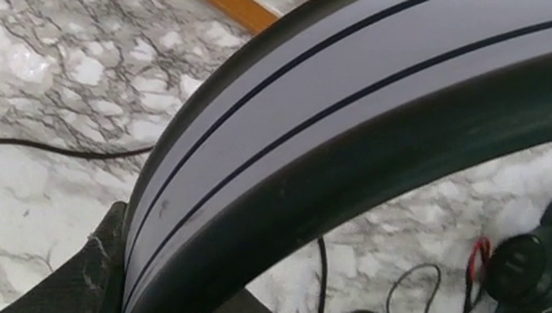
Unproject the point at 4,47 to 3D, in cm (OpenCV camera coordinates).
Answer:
(-19.9, -8.0, 39.7)

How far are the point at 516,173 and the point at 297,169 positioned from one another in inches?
21.74

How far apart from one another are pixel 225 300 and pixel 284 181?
0.019 meters

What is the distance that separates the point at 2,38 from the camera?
395 mm

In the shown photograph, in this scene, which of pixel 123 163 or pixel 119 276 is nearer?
pixel 119 276

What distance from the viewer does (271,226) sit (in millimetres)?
72

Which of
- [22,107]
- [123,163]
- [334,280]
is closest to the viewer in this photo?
[22,107]

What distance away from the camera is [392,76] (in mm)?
74

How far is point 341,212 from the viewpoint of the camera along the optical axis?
71 millimetres

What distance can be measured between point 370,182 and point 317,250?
45.0 cm

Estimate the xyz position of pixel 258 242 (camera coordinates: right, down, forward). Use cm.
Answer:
(-0.2, 1.1, 7.3)

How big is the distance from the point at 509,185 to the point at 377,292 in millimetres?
162

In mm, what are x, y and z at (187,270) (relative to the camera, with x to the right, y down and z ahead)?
(-12, 15, 76)

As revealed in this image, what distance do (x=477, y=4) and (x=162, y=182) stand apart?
53mm

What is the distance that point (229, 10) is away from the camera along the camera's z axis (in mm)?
434

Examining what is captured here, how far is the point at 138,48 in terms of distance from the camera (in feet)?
1.424

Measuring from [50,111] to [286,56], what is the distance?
36.9 cm

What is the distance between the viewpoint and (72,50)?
0.416 metres

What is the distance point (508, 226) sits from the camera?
0.582m

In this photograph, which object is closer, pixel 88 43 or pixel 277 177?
pixel 277 177

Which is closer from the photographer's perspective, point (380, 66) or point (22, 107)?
point (380, 66)

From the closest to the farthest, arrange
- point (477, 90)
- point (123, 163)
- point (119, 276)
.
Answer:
point (477, 90), point (119, 276), point (123, 163)

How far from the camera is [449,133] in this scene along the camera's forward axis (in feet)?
0.221
